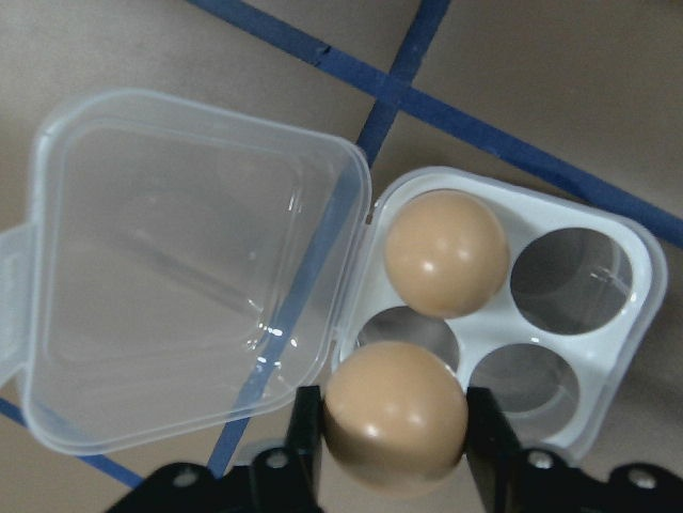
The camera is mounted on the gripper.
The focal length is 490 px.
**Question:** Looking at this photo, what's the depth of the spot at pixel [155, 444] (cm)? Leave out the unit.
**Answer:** 25.7

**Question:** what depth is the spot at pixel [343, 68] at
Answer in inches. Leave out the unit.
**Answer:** 7.9

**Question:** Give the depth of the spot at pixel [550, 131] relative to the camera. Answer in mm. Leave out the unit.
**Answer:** 193

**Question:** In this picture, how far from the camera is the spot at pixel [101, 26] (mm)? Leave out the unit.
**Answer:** 212

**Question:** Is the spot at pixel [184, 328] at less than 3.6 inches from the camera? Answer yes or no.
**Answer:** No

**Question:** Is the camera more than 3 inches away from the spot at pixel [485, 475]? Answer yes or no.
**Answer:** Yes

